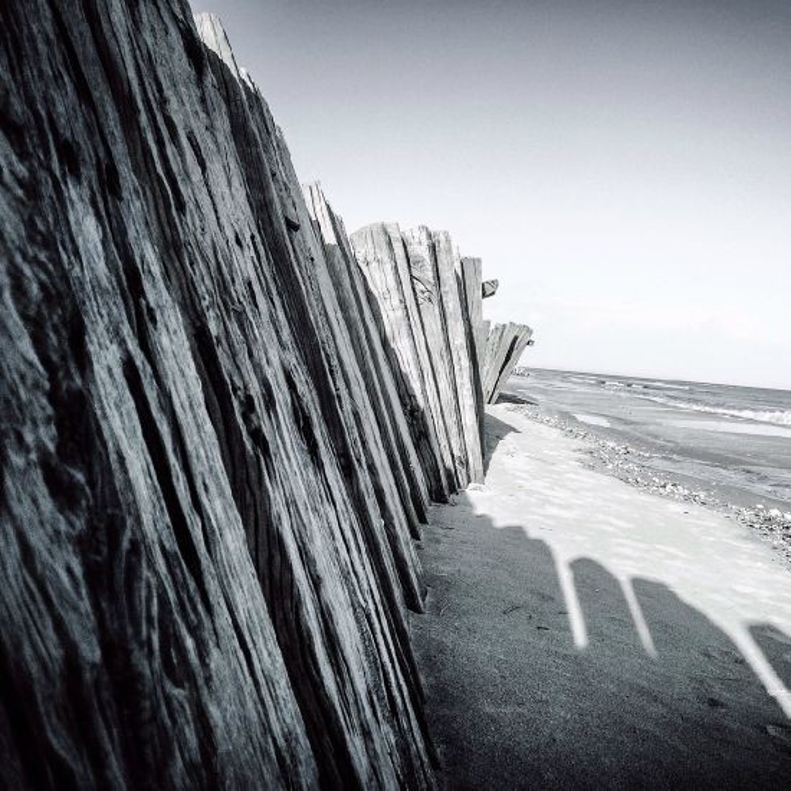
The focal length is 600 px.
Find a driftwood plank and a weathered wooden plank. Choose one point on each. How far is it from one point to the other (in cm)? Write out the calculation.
Driftwood plank: at (404, 347), depth ≈ 300.4 cm
Weathered wooden plank: at (370, 357), depth ≈ 241.9 cm
Difference across the image ≈ 17.3 cm
Depth difference = 300.4 - 241.9 = 58.5 cm
Distance = sqrt(difference across the image^2 + depth difference^2) = sqrt(17.3^2 + 58.5^2) = 61.0 cm
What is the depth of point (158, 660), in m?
0.985
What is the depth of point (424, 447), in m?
3.065
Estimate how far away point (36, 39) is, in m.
1.005
